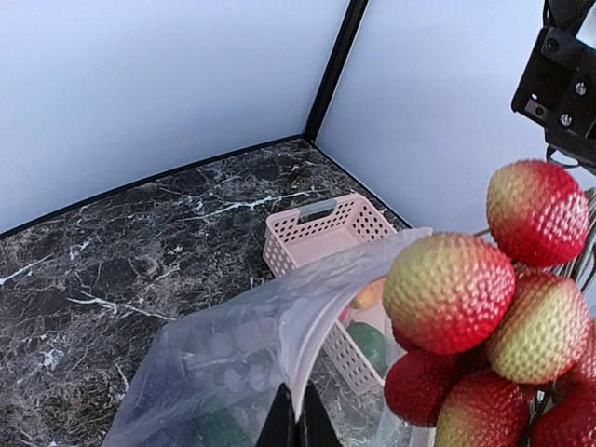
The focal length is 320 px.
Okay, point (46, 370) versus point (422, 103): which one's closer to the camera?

point (46, 370)

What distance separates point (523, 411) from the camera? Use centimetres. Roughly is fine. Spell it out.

six centimetres

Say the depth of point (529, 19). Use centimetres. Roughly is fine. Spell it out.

thirty-nine centimetres

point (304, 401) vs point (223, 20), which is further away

point (223, 20)

